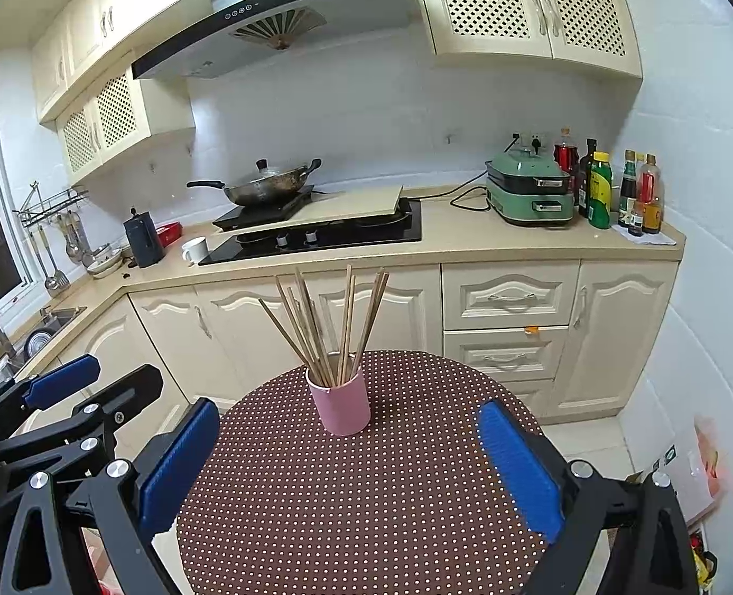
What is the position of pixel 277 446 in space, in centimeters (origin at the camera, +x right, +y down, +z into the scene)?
(-13.6, 23.1, 45.4)

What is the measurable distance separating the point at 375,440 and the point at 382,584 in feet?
0.718

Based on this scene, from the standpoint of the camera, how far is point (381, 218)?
1.015 metres

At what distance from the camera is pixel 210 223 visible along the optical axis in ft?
4.855

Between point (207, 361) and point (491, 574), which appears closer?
point (491, 574)

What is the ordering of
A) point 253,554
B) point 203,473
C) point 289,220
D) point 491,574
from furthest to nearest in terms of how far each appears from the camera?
point 289,220 → point 203,473 → point 253,554 → point 491,574

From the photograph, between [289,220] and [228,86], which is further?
[228,86]

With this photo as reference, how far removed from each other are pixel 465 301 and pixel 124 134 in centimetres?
145.9

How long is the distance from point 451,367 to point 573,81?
1241 millimetres

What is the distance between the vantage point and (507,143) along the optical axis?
109.4 cm

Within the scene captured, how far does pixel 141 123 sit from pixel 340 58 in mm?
831

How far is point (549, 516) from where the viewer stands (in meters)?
0.059

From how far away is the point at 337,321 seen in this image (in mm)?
963

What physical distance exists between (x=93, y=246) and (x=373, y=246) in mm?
1561

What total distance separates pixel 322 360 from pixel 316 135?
3.484 ft

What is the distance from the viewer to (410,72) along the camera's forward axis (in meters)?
1.014

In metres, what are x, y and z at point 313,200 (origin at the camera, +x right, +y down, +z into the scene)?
(-0.196, -0.365, 1.170)

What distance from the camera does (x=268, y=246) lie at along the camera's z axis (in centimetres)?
101.1

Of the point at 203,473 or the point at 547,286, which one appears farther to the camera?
the point at 547,286

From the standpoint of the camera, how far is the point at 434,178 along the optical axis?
1.224 metres

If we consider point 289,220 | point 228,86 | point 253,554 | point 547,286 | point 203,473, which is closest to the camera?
point 253,554

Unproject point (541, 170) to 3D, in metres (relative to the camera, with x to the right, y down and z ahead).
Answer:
(0.493, -0.357, 0.766)

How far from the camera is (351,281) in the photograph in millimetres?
470
